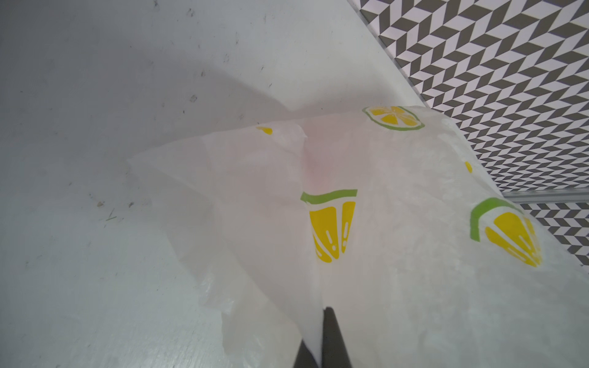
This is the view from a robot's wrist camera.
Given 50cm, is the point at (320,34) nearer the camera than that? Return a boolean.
True
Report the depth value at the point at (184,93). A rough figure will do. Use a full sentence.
From the look of it, the point at (184,93) is 17cm from the camera.
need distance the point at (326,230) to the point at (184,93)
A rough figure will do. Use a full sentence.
The estimated distance from the point at (184,93) to the point at (326,230) is 16cm.
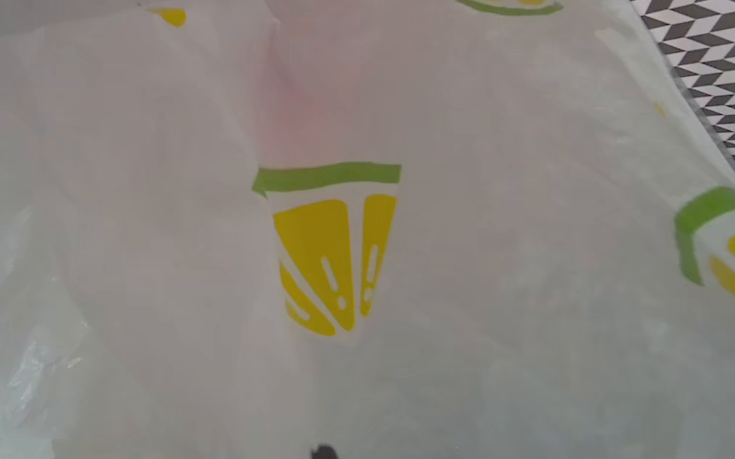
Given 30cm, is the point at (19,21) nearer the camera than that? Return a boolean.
True
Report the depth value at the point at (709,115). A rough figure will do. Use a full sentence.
From the look of it, the point at (709,115) is 67cm from the camera.
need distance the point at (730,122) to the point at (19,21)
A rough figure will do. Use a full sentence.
The estimated distance from the point at (19,21) to the point at (730,122) is 77cm.
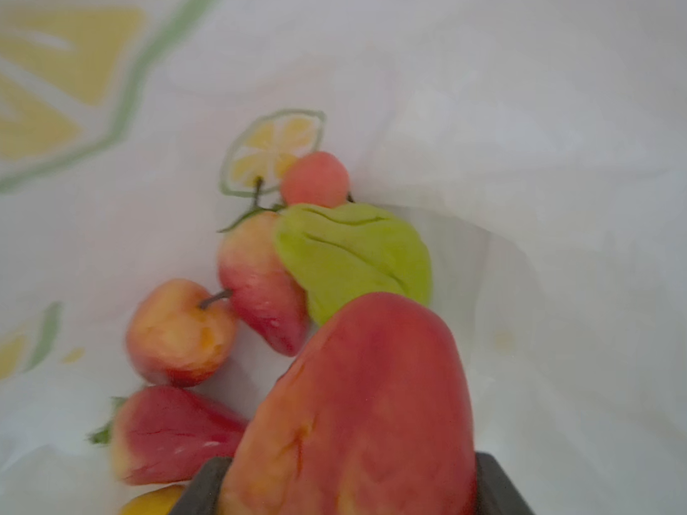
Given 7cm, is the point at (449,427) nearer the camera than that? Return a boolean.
False
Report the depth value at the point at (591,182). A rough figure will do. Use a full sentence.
From the look of it, the point at (591,182) is 22cm from the camera.
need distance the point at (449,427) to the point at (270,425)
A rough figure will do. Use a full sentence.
The estimated distance from the point at (270,425) to the point at (449,427) is 4cm.
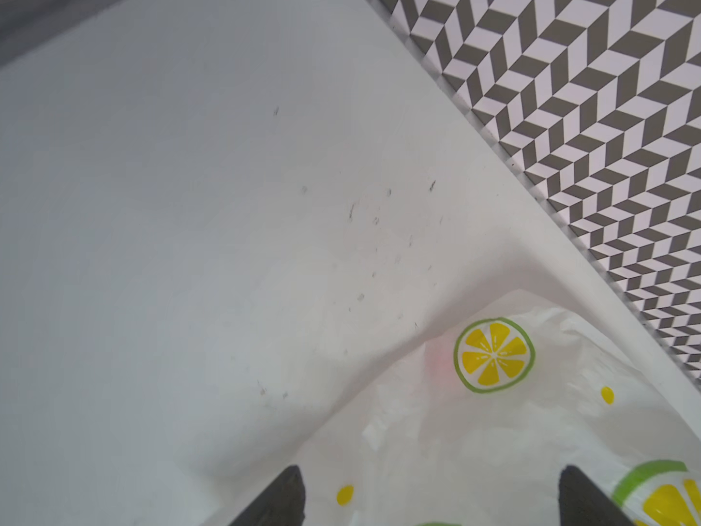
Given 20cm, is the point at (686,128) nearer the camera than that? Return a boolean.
False
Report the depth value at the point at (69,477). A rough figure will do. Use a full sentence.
From the look of it, the point at (69,477) is 21cm from the camera.
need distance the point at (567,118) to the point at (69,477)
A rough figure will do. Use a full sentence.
The estimated distance from the point at (69,477) to the point at (567,118) is 48cm.
